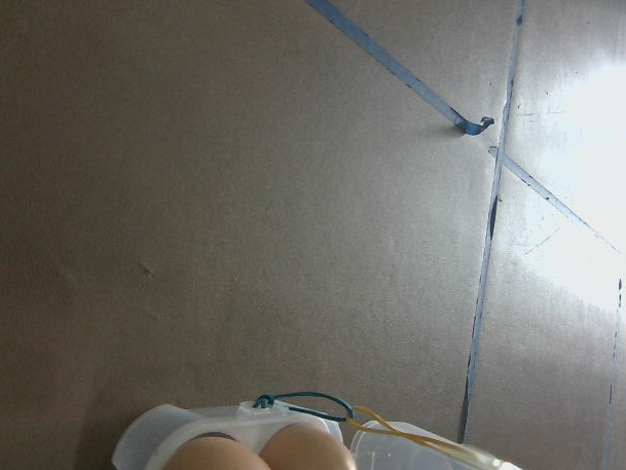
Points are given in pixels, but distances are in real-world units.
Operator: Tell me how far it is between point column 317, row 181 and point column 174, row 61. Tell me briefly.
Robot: Roughly 99 millimeters in a straight line.
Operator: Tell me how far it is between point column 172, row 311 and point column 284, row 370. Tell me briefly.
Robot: Roughly 75 millimeters in a straight line.
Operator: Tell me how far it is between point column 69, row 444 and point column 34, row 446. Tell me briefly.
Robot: Roughly 12 millimeters in a straight line.
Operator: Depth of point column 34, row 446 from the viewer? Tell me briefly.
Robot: Depth: 173 millimeters.
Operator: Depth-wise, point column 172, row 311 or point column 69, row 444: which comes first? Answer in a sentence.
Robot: It's point column 69, row 444.
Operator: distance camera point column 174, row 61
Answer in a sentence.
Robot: The camera is 212 millimeters from point column 174, row 61.
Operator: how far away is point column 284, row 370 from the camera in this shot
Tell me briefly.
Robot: 254 millimeters from the camera.
